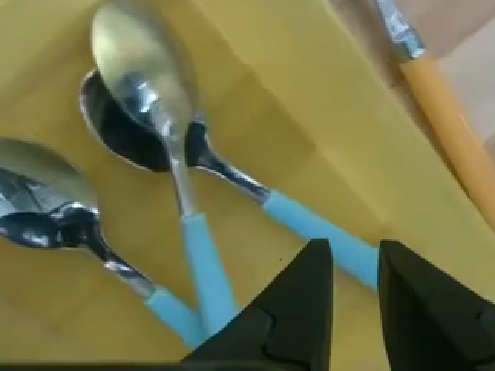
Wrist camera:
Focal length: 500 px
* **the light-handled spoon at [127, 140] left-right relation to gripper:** left
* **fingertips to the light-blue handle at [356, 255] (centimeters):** 8.3
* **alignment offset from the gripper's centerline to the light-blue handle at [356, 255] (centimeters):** right 0.7, down 4.0
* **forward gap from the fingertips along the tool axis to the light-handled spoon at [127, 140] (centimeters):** 4.9
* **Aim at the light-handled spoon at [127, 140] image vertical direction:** up
